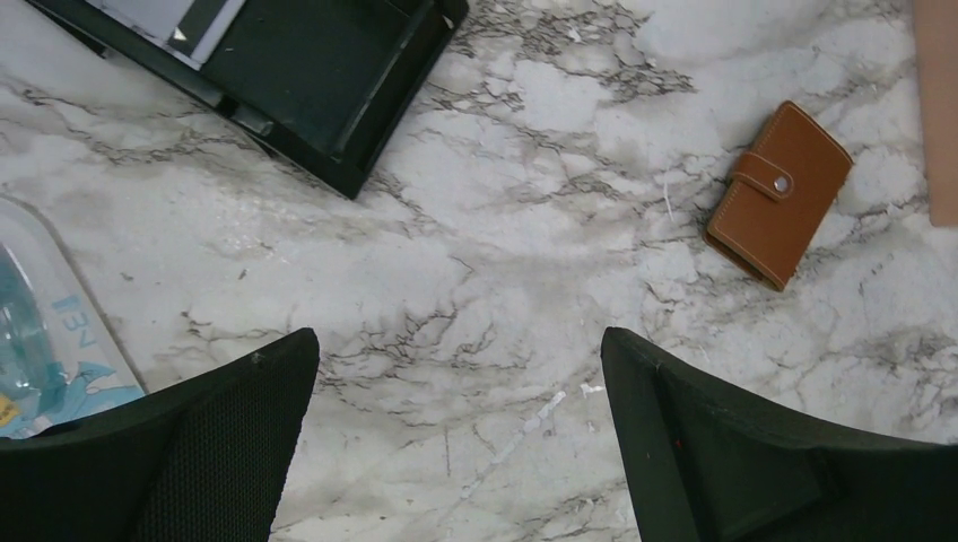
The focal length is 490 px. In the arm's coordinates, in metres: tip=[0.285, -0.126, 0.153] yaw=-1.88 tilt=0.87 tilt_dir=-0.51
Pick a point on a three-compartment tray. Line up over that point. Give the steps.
Three-compartment tray: at (311, 72)
Where the gripper would land: (411, 301)
Gap right in the image ~ -0.055 m
Gap up in the image ~ 0.126 m
Image right, in the arm's axes = (cos(yaw), sin(yaw)) = (cos(-1.88), sin(-1.88)) = (-0.304, -0.953)
Image up, in the arm's axes = (-sin(yaw), cos(yaw)) = (0.953, -0.304)
Move = gap right * image right + gap up * image up = -0.055 * (-0.304, -0.953) + 0.126 * (0.953, -0.304) = (0.137, 0.014) m
Target = tip + move = (0.285, -0.126) + (0.137, 0.014) = (0.422, -0.112) m
Length of the move = sqrt(0.137**2 + 0.014**2) = 0.138 m
Already lined up (within 0.02 m)? 0.138 >= 0.02, so no
